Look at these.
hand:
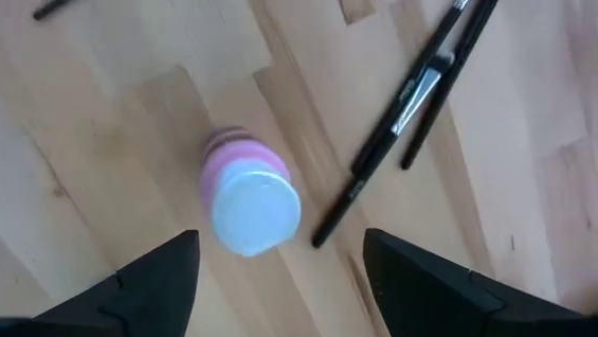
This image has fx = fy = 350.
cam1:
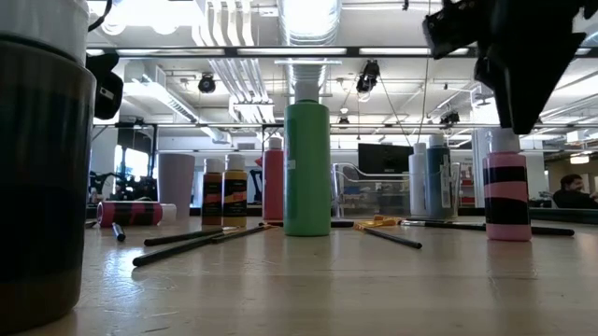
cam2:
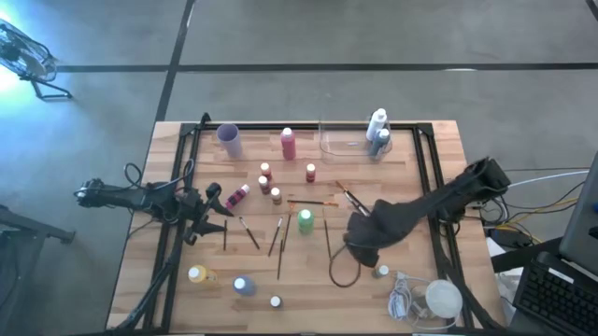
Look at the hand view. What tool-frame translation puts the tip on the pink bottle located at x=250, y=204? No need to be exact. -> Travel 13 mm left, 17 mm up and 5 mm back.
